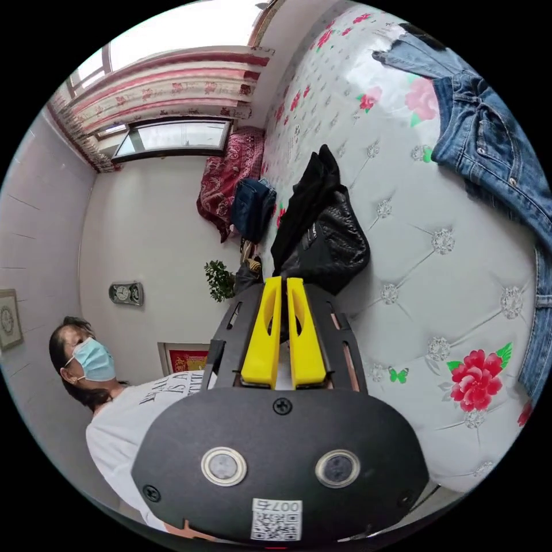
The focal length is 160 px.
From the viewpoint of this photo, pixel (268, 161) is 111.9 centimeters away.
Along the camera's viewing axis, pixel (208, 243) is 179.2 centimeters out.
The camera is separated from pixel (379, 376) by 21.1 centimeters.
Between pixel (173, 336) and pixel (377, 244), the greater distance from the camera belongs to pixel (173, 336).
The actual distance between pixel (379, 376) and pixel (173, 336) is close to 215.5 centimeters.
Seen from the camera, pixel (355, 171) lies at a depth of 27.6 centimeters.
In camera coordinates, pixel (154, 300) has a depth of 161.8 centimeters.
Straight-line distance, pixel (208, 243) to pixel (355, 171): 182.3 centimeters.
